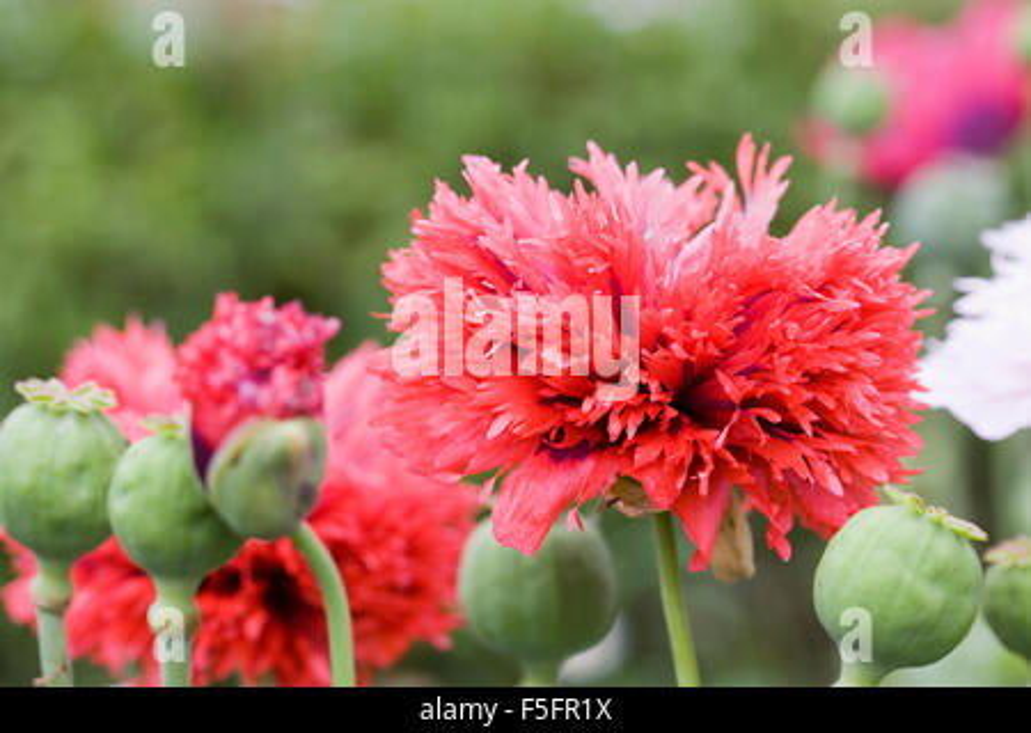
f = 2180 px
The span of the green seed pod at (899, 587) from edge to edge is 2.9 centimetres.
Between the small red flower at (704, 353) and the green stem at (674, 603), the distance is 5.4 centimetres.
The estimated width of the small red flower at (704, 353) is 9.3 centimetres.
